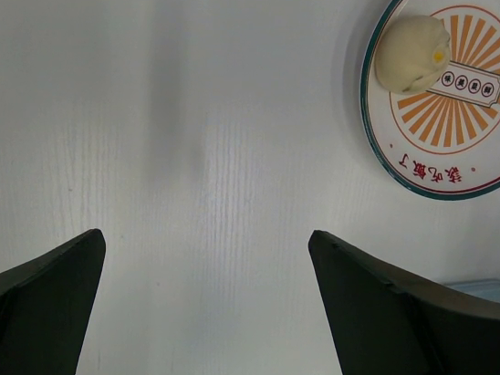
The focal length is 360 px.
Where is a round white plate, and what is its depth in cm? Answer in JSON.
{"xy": [459, 145], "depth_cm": 32.3}
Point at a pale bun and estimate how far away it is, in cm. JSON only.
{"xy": [413, 54], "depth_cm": 25.8}
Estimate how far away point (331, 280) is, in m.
0.126
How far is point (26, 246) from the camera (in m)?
0.290
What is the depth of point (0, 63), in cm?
25.8
